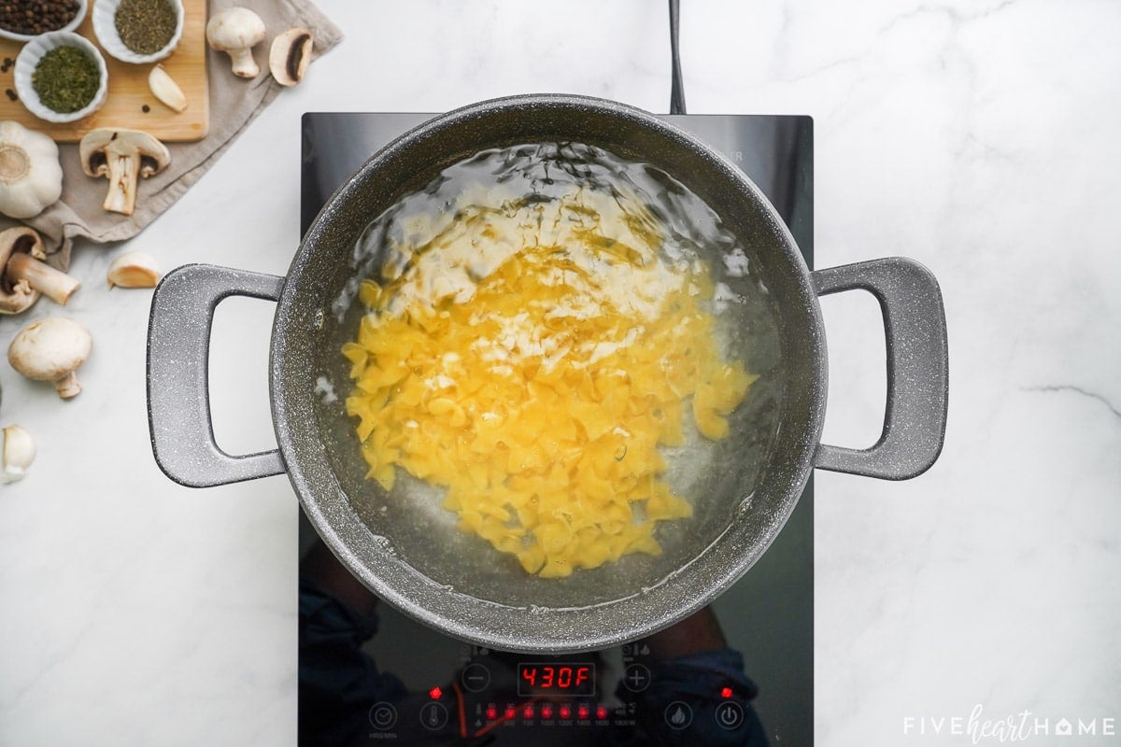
I'm curious how wide the small white bowl near (33,63) is. Answer in centimeters. Answer: Best guess: 5.6 cm.
Quick check: width of the pot rim near (494,613), in centimeters? Answer: I'd estimate 26.7 cm.
How much is the width of the whole white mushroom near (51,353), in centimeters? Answer: Roughly 4.3 cm.
What would the gray speckled pot near (428,538) measure tip to tip, in centimeters? Answer: 40.8 cm end to end.
What's the mushroom slice on cutting board near (122,162)'s width, in centimeters? Answer: Roughly 5.0 cm.
